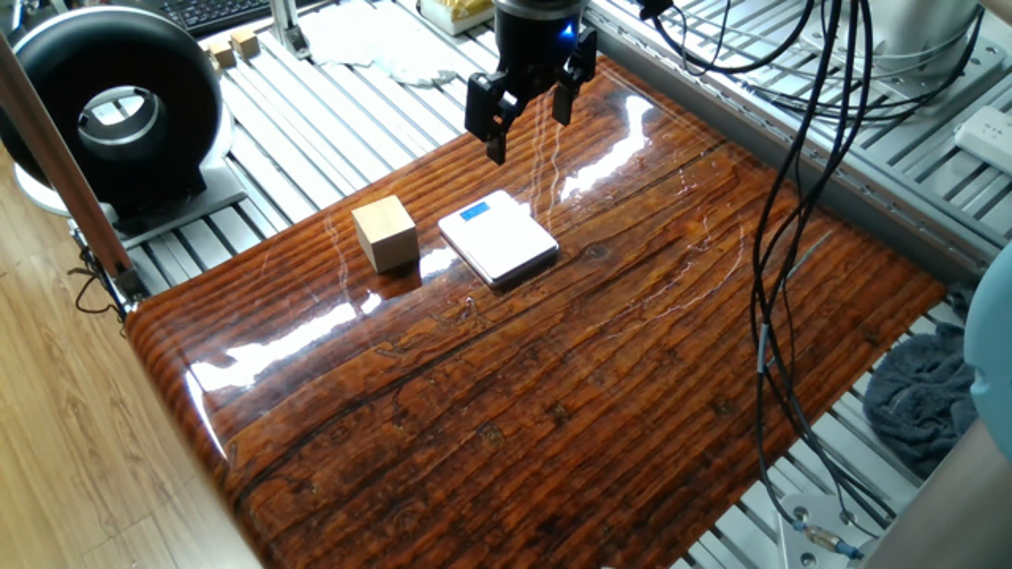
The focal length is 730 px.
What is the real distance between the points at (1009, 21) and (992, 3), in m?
0.012
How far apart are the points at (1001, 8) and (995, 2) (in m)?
0.004
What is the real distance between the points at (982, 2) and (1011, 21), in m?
0.018
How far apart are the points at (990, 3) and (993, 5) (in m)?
0.002
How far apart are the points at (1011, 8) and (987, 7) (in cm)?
1.9
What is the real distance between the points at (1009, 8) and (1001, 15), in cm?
1.1
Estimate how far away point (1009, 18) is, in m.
0.359
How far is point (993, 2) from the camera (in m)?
0.360
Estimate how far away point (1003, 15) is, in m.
0.362
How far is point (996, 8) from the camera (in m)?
0.362
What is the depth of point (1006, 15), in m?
0.359
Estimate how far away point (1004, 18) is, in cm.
36.3
